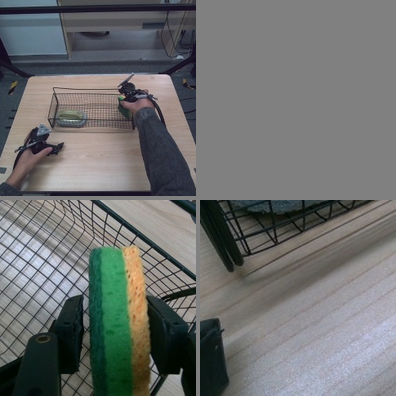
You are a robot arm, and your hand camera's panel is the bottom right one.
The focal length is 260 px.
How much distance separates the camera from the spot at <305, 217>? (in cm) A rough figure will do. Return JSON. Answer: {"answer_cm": 13}
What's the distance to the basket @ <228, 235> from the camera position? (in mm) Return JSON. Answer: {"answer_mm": 99}
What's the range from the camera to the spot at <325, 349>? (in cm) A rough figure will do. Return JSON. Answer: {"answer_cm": 10}
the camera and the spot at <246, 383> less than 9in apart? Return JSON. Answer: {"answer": true}
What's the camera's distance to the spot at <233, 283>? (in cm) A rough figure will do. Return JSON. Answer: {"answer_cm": 12}
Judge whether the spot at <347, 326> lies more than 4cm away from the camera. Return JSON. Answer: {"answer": true}
